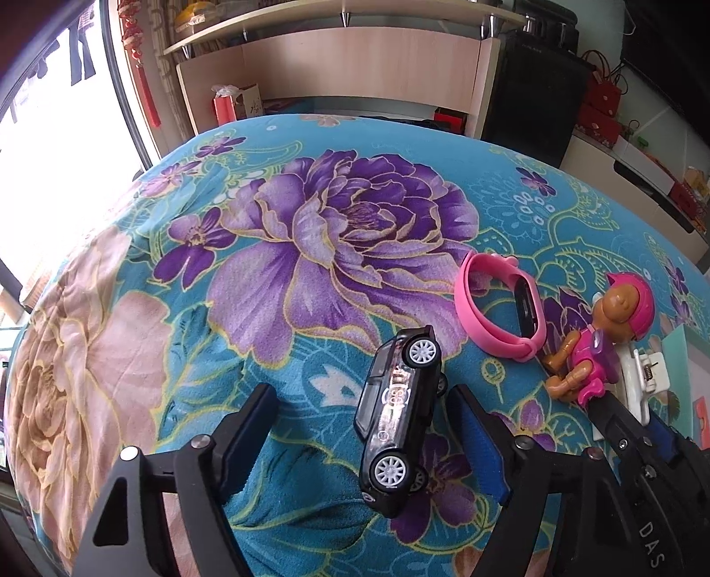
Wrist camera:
1. Between the point at (x=256, y=211) and the black toy car, what's closest to the camera?
black toy car
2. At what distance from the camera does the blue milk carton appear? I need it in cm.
not in frame
3. At which pixel can you see a wristband, and how far away, in cm?
(x=471, y=320), 12.5 cm
